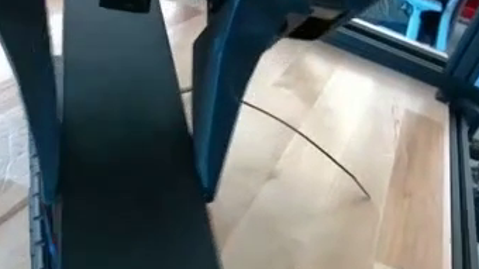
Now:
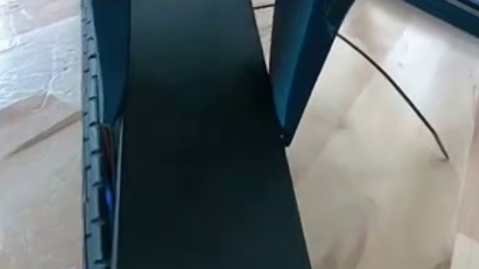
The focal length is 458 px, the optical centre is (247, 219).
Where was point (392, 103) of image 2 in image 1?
[318, 148]
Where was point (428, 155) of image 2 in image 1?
[350, 195]
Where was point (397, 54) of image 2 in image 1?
[326, 99]
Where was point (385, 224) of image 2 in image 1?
[309, 262]
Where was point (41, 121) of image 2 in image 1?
[1, 205]
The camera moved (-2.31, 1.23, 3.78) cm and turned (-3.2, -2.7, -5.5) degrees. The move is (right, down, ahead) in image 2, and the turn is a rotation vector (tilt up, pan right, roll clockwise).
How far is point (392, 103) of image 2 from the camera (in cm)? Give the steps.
Match in image 1: (318, 148)
Lens distortion: small
Without the rotation = (318, 148) rotated by (3.2, 2.7, 5.5) degrees = (349, 129)
Parallax in x = 349 - 392 = -43 px
Pixels from centre = 349 - 247 = 102 px
Depth = (focal length · move right - pixels from centre · move ahead) / parallax = (458 · (-2.31) - 102 · 3.78) / (-43) = (-1057.98 - 385.56) / (-43) = -1443.54 / (-43) = 33.6 cm
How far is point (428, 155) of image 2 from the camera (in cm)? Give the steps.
Match in image 1: (350, 195)
Lens distortion: small
Without the rotation = (350, 195) rotated by (3.2, 2.7, 5.5) degrees = (376, 180)
Parallax in x = 376 - 428 = -52 px
Pixels from centre = 376 - 247 = 129 px
Depth = (focal length · move right - pixels from centre · move ahead) / parallax = (458 · (-2.31) - 129 · 3.78) / (-52) = (-1057.98 - 487.62) / (-52) = -1545.6 / (-52) = 29.7 cm
